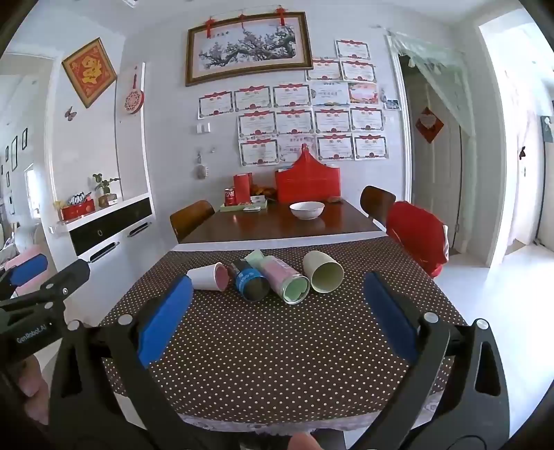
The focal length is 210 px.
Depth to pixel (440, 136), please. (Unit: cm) 172.8 cm
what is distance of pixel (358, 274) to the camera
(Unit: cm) 51.3 cm
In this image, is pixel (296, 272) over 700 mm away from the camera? no
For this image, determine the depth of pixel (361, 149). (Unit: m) 1.453 m
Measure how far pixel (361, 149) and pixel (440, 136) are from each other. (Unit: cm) 124.4 cm
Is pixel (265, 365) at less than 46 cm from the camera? yes
